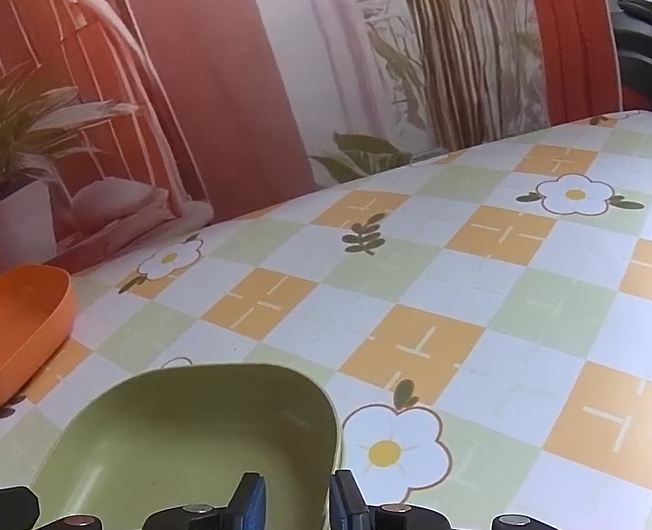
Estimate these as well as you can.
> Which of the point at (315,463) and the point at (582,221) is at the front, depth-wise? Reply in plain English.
Between the point at (315,463) and the point at (582,221), the one closer to the camera is the point at (315,463).
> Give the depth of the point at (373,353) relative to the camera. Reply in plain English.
The camera is separated from the point at (373,353) by 0.28 m.
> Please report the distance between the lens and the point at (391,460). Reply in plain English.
Relative to the camera, the point at (391,460) sits at a depth of 0.23 m.
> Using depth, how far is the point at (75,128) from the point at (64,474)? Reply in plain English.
A straight line from the point at (75,128) to the point at (64,474) would be 0.39 m long.
